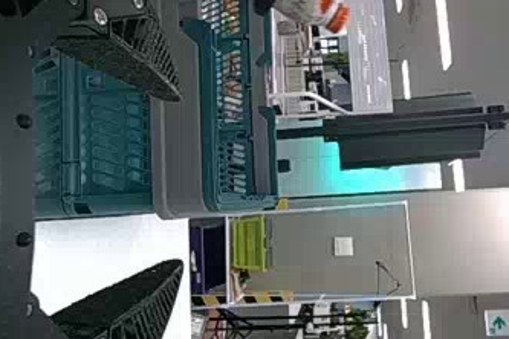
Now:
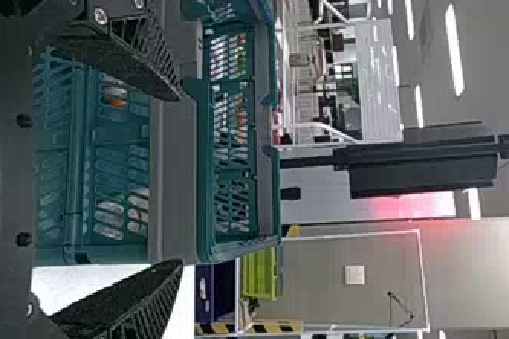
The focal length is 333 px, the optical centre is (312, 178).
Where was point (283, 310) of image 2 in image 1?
[273, 282]
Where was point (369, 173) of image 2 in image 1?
[358, 144]
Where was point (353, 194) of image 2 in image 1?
[343, 166]
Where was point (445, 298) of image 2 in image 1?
[430, 267]
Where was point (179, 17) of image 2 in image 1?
out of view
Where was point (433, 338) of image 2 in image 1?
[416, 307]
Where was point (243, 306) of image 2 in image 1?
[234, 277]
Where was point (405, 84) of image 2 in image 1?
[393, 59]
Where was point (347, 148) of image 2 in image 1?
[337, 119]
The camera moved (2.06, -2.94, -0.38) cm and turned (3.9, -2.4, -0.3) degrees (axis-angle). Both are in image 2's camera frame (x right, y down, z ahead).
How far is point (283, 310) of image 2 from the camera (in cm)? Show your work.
Same point in image 1: (273, 282)
Lens distortion: small
With the camera's turn undone = (273, 282) rotated by (-3.9, 2.4, 0.3) degrees = (286, 307)
Disparity in x = 286 - 283 = 3 px, too small to triangulate
Estimated depth: about 225.7 cm
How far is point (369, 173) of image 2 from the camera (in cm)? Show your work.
Same point in image 1: (358, 144)
Lens distortion: small
With the camera's turn undone = (358, 144) rotated by (-3.9, 2.4, 0.3) degrees = (372, 167)
Disparity in y = 167 - 173 = -6 px, too small to triangulate
Estimated depth: about 163.1 cm
